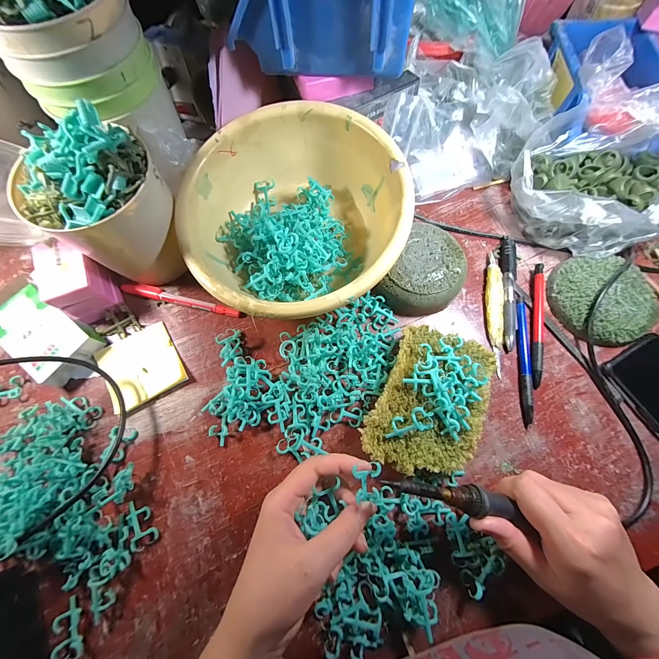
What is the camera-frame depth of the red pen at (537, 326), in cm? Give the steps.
Opposite edges: (538, 263), (537, 388)
True size across the view ~ 13.8 cm
Size in pixels = sqrt((538 - 537)**2 + (388 - 263)**2) = 125 px
Focal length ~ 290 px
Depth = focal length * true size / size in pixels = 290 * 13.8 / 125 = 32.0 cm
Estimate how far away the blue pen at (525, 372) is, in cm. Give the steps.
Opposite edges: (520, 300), (528, 427)
True size across the view ~ 13.6 cm
Size in pixels = sqrt((528 - 520)**2 + (427 - 300)**2) = 127 px
Depth = focal length * true size / size in pixels = 290 * 13.6 / 127 = 31.1 cm
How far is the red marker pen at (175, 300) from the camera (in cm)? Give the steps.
Opposite edges: (120, 287), (241, 313)
True size across the view ~ 14.2 cm
Size in pixels = sqrt((241 - 120)**2 + (313 - 287)**2) = 124 px
Depth = focal length * true size / size in pixels = 290 * 14.2 / 124 = 33.2 cm
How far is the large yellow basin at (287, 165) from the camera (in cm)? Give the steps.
Opposite edges: (175, 210), (413, 210)
True size across the view ~ 25.6 cm
Size in pixels = 413 - 175 = 238 px
Depth = focal length * true size / size in pixels = 290 * 25.6 / 238 = 31.2 cm
